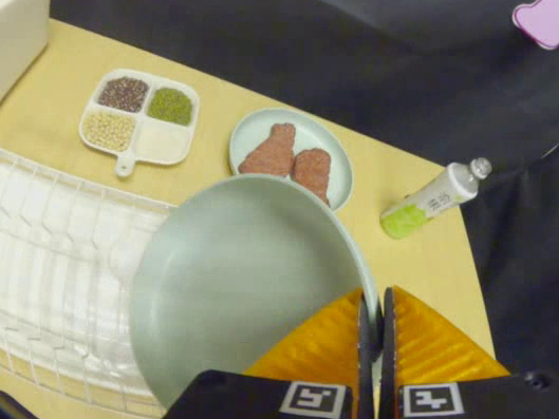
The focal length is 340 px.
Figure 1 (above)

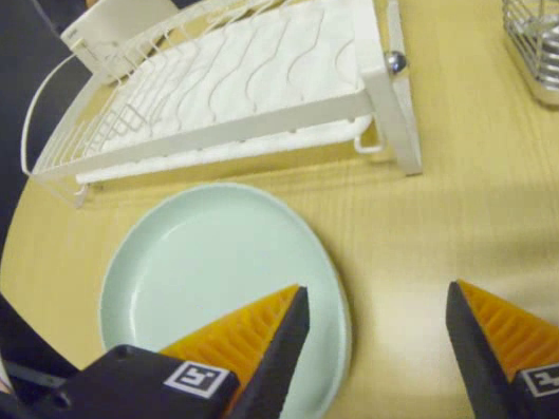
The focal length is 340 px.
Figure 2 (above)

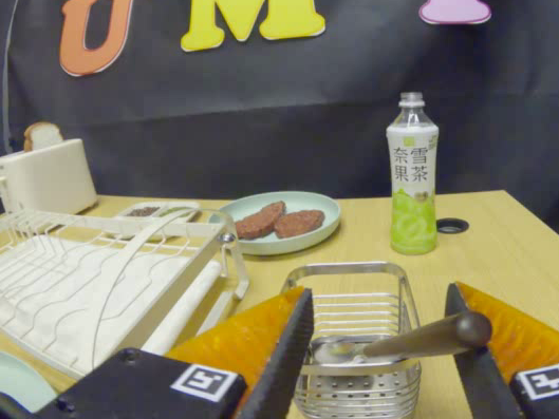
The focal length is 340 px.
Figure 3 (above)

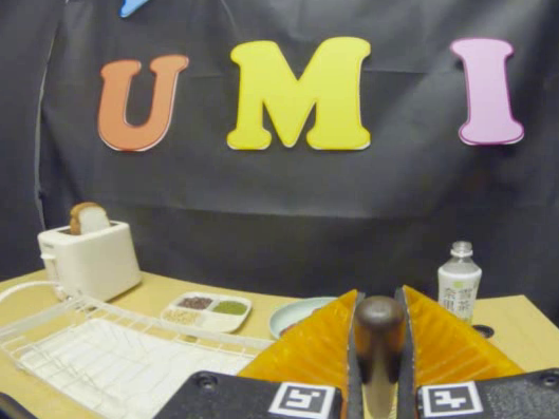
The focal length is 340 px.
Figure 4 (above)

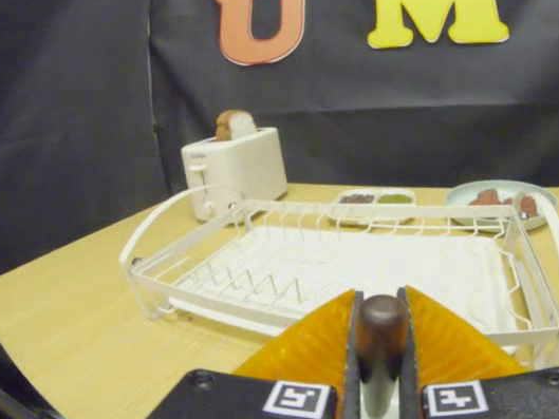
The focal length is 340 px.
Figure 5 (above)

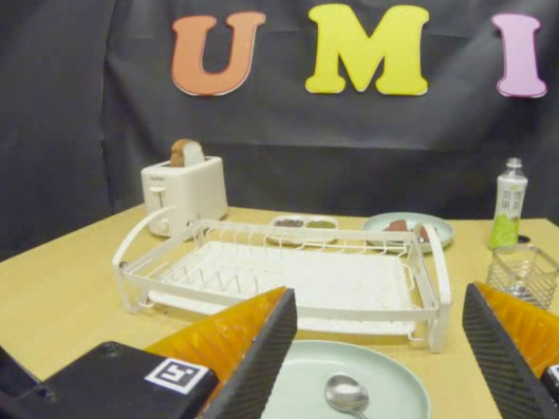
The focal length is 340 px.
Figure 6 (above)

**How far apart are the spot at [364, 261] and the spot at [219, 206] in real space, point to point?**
39.6 cm

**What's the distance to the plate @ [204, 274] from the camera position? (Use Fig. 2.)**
23.5 cm

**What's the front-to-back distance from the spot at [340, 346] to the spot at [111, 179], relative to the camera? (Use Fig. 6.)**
77.6 cm

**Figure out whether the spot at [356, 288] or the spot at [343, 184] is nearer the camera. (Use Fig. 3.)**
the spot at [356, 288]

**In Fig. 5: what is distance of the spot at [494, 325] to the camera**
24.9 cm

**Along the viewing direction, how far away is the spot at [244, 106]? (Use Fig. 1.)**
60.7 cm

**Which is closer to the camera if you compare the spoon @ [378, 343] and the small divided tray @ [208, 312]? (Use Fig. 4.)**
the spoon

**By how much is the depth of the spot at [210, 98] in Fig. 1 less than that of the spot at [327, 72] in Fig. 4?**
15.4 cm

